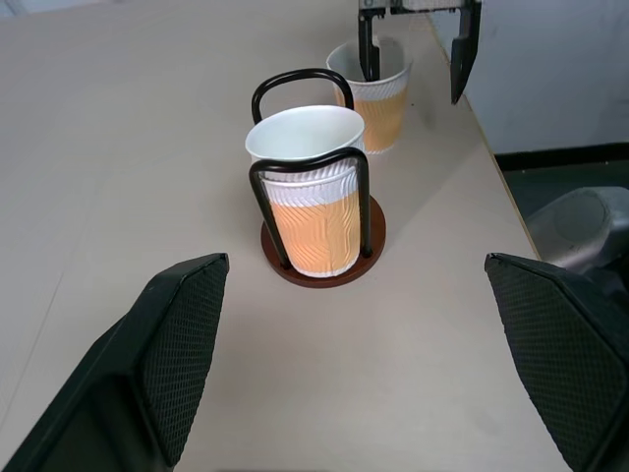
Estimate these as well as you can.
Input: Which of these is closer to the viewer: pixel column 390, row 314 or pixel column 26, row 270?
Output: Pixel column 390, row 314.
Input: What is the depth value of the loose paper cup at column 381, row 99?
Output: 31.4 centimetres.
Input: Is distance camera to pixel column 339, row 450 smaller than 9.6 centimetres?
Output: No.
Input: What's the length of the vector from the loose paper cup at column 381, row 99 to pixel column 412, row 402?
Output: 22.9 centimetres.
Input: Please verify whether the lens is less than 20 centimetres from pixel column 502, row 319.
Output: Yes.
